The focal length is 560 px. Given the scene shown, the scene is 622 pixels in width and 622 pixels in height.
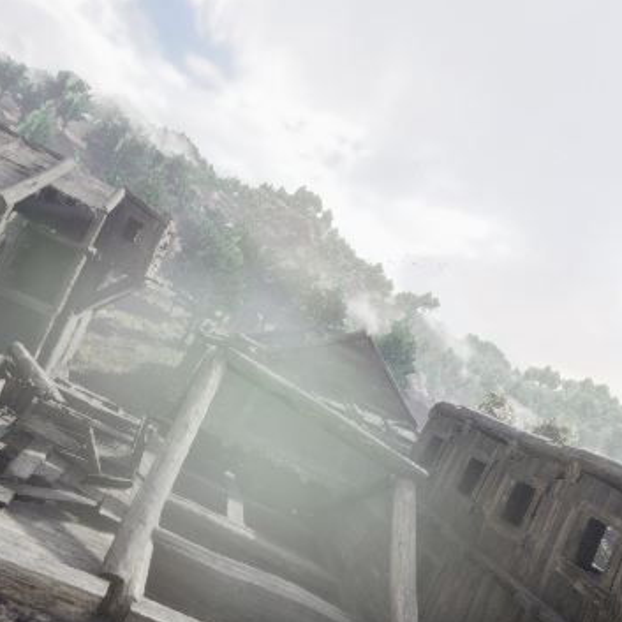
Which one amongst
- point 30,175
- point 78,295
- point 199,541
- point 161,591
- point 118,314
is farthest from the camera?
point 118,314

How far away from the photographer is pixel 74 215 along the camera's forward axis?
72.0 feet

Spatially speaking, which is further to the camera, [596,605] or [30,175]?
[30,175]

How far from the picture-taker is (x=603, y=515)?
10115mm

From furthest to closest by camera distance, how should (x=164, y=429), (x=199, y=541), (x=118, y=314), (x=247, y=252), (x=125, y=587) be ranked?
(x=247, y=252), (x=118, y=314), (x=199, y=541), (x=164, y=429), (x=125, y=587)

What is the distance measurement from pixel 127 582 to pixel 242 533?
14.4 ft

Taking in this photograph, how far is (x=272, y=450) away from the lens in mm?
23123

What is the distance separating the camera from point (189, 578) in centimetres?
922

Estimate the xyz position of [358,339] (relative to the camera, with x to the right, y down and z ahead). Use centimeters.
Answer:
(224, 137, 2686)

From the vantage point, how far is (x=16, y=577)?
669 centimetres

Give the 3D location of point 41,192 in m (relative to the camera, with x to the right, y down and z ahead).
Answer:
(-14.61, -6.35, 30.16)

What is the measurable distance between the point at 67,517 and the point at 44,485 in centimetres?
78

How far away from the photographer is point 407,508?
11427mm

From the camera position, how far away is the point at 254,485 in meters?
15.7

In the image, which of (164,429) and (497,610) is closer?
(497,610)

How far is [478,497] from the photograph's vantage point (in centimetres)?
1377

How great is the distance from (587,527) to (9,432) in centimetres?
1058

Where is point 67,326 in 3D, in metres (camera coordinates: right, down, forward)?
(-10.52, 0.71, 24.17)

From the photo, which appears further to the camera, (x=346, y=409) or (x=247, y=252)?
(x=247, y=252)

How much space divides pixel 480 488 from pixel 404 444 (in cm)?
1150

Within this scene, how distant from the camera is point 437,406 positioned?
17.6m

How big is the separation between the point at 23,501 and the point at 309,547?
24.7ft

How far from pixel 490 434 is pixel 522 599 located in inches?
181
